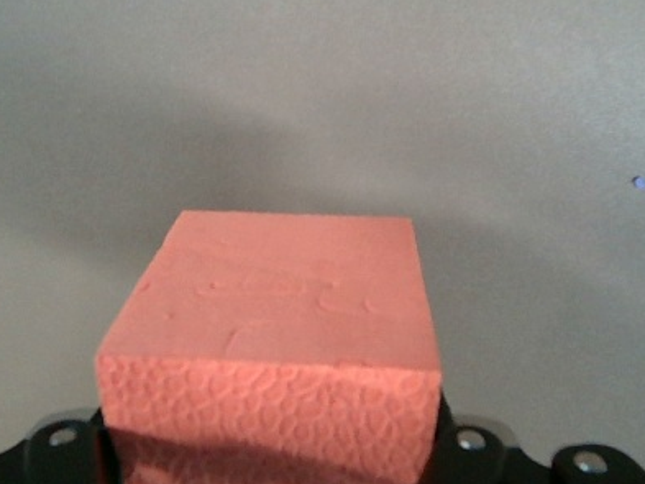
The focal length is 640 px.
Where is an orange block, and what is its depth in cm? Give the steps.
Position in the image: (271, 360)
Edge pixels: (97, 378), (440, 378)
Size in the image = 440 - 97 = 343 px
Physical size: about 5.9 cm
Depth = focal length * physical size / size in the image = 640 * 5.9 / 343 = 11.0 cm
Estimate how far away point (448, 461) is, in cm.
10.8
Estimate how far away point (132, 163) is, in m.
0.246
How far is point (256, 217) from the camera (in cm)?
16.3
